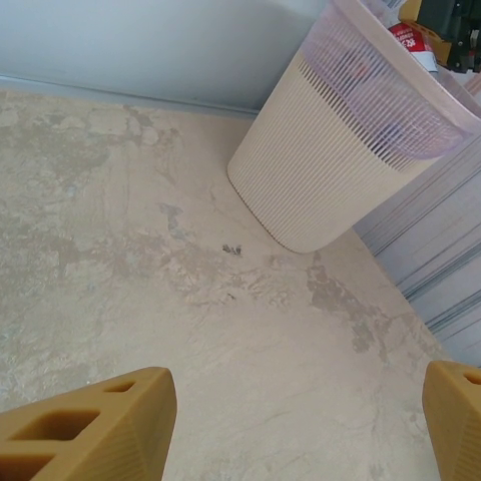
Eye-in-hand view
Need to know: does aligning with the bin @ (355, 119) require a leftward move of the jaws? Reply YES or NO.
NO
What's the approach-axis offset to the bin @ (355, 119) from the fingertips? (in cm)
37.6
